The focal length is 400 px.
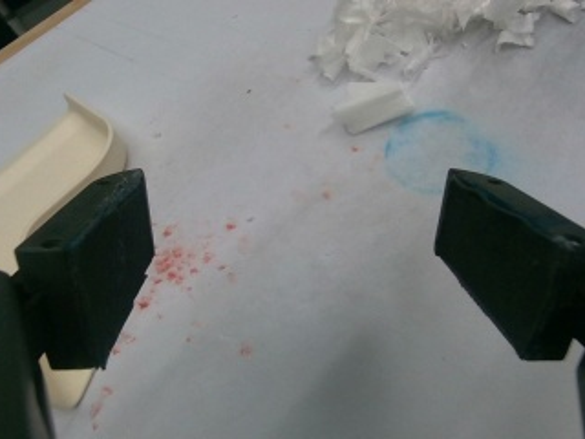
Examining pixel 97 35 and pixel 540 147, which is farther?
pixel 97 35

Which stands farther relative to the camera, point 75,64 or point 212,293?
point 75,64

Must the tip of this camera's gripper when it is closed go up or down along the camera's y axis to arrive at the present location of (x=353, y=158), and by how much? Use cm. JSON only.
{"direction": "up", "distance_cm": 2.4}

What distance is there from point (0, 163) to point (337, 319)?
0.838 feet

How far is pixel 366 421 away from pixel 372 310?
3.7 cm

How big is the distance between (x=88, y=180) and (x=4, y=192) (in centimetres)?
8.5

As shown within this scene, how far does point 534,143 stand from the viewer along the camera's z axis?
0.17m

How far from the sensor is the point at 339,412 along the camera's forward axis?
129 mm

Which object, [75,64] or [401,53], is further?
[75,64]

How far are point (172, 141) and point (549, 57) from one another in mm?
198

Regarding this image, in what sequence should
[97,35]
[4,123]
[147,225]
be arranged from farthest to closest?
1. [97,35]
2. [4,123]
3. [147,225]

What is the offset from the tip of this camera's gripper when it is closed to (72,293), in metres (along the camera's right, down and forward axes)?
(-0.041, 0.018, -0.036)

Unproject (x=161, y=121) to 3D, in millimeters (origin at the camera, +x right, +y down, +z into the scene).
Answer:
(-81, -61, 242)

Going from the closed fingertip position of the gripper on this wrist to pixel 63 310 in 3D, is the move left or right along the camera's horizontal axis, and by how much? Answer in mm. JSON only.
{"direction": "left", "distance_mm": 43}

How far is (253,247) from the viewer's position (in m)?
0.17

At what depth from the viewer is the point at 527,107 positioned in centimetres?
18.1

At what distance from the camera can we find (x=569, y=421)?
114 mm

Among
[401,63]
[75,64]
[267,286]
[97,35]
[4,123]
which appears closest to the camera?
[267,286]

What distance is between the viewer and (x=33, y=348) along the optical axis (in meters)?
0.06

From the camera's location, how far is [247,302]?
0.520 ft

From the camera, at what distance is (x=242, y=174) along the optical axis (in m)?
0.20

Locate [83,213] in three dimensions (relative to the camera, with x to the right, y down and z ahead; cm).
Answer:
(-4.4, -0.1, 8.2)

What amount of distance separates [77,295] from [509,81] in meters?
0.20

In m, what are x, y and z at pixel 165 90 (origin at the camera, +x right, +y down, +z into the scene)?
(-0.085, -0.086, 0.262)

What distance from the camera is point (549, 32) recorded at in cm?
20.4

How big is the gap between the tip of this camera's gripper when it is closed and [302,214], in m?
0.07

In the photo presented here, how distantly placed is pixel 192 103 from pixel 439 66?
143mm
